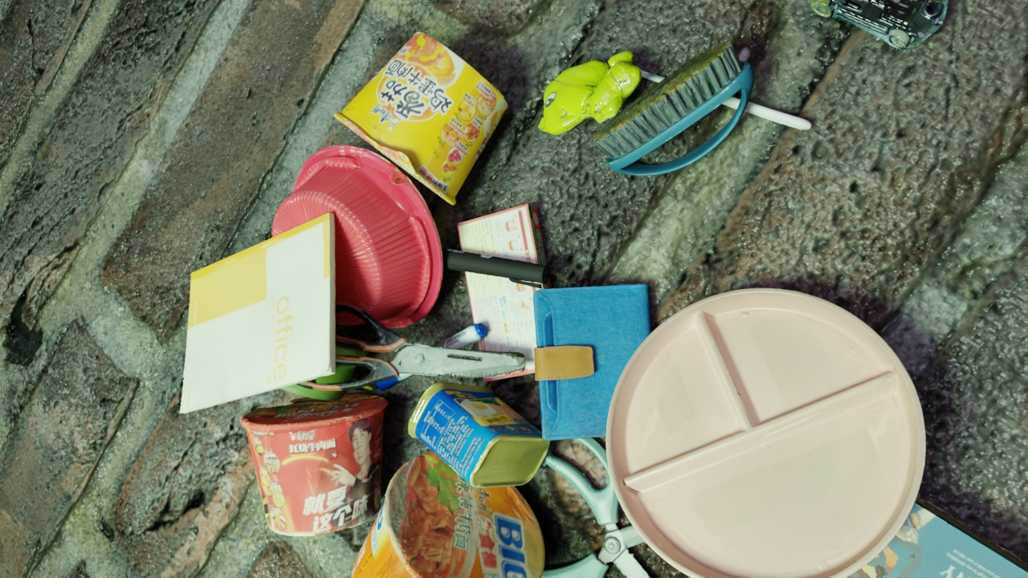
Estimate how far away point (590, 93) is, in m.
0.651
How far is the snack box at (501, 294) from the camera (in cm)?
69.7
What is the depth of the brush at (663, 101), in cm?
62.5
